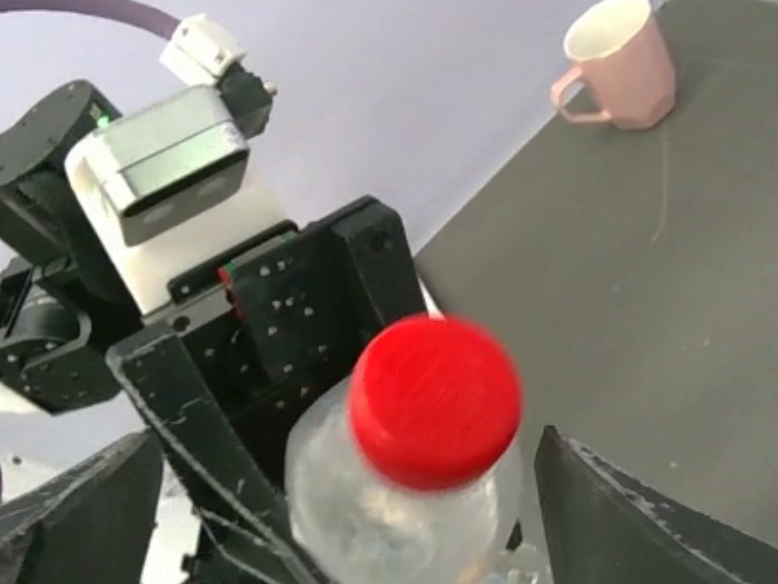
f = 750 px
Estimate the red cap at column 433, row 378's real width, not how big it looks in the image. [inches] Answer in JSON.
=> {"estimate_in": 1.2}
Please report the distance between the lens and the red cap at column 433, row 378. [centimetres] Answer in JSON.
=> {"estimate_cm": 13.4}
